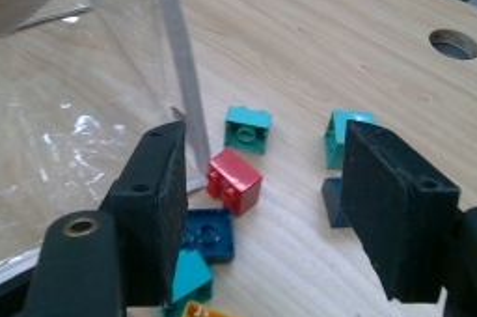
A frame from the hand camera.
Looking at the picture, what's the actual width of the teal block located at (248, 122) (inches)? Around 1.2 in, I'd say.
For this image, determine the depth of the teal block located at (248, 122). Give it in inches. 11.1 in or so.
What distance separates the blue block located at (207, 239) from the camera (inches)? The depth is 9.7 in.
Checking: how far is the teal block located at (248, 122) from the blue block located at (207, 239) (inches)? Somewhere around 3.3 in.
